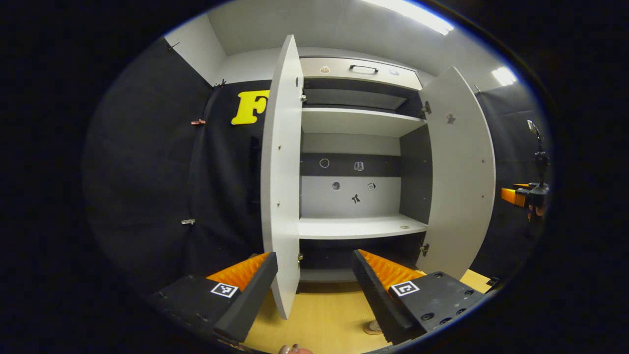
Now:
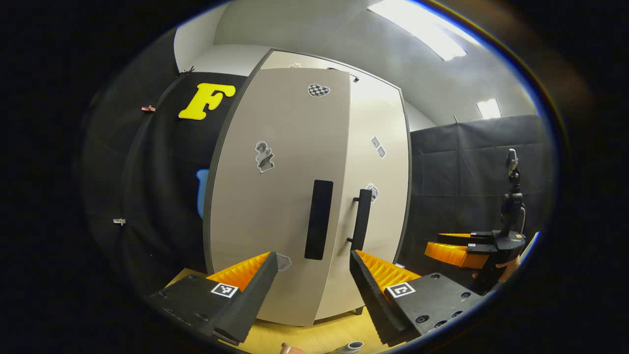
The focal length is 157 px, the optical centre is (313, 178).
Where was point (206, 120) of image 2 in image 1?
[257, 122]
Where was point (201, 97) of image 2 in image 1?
[246, 104]
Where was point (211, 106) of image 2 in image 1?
[259, 110]
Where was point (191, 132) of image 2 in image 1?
[246, 135]
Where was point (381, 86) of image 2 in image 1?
[398, 72]
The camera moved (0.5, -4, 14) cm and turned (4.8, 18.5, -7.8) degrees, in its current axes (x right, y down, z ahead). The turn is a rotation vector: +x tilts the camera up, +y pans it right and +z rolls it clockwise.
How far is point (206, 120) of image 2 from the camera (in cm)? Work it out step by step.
Match in image 1: (257, 122)
Lens distortion: too large to triangulate
Depth by eye ~ 67.9 cm
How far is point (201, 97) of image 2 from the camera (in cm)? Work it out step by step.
Match in image 1: (246, 104)
Lens distortion: too large to triangulate
Depth by eye ~ 65.0 cm
